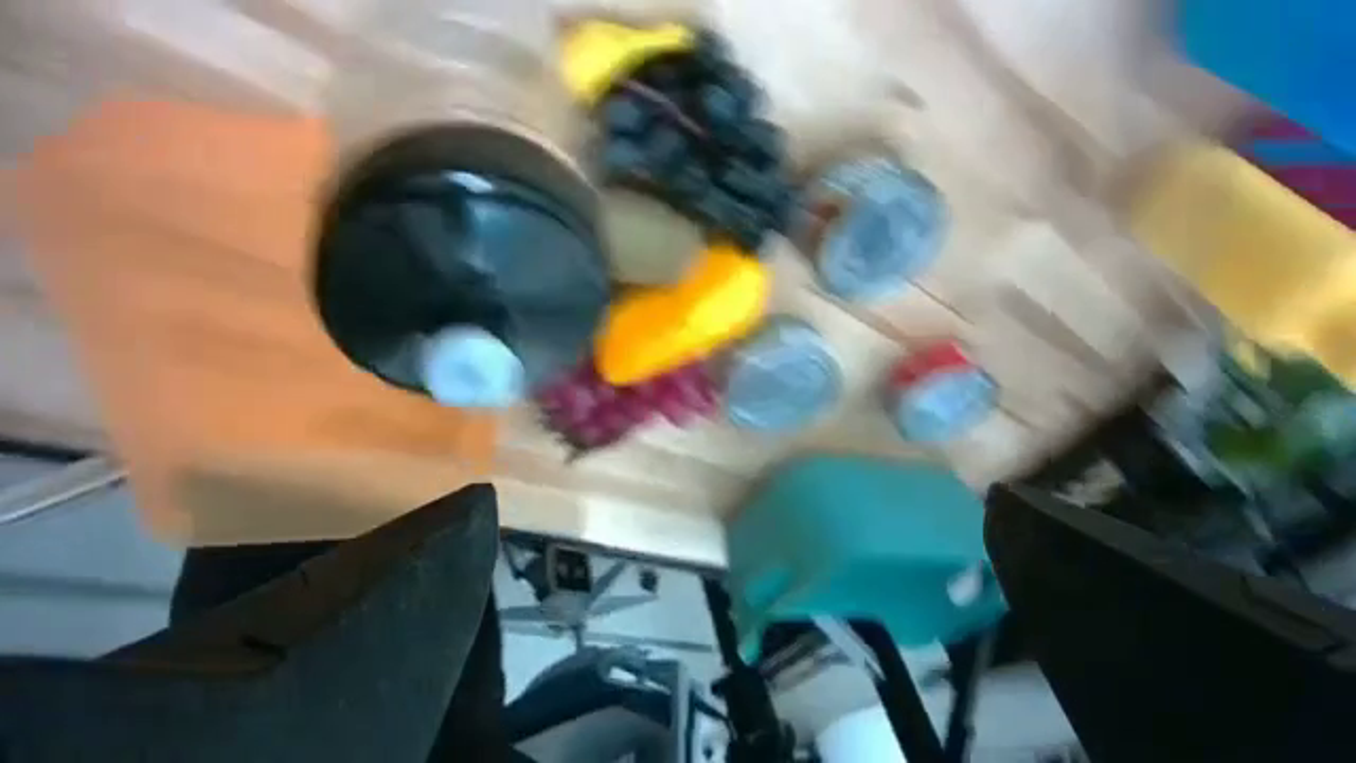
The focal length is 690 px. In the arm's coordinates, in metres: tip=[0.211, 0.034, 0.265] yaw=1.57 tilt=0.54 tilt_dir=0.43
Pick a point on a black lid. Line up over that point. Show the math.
Black lid: pixel (456, 263)
Where the gripper would land: above the image
Offset right in the image ~ -0.041 m
Offset up in the image ~ 0.009 m (measured parallel to the ground, though from here the point appears below the landing spot)
Image right, in the arm's axes = (cos(yaw), sin(yaw)) = (cos(1.57), sin(1.57)) = (0.001, 1.000)
Image up, in the arm's axes = (-sin(yaw), cos(yaw)) = (-1.000, 0.001)
Move = offset right * image right + offset up * image up = -0.041 * (0.001, 1.000) + 0.009 * (-1.000, 0.001) = (-0.009, -0.041) m
New position = tip + move = (0.211, 0.034) + (-0.009, -0.041) = (0.202, -0.007) m
Length of the move = sqrt((-0.009)**2 + (-0.041)**2) = 0.042 m
Lined up already (within 0.02 m)? 0.042 >= 0.02, so no
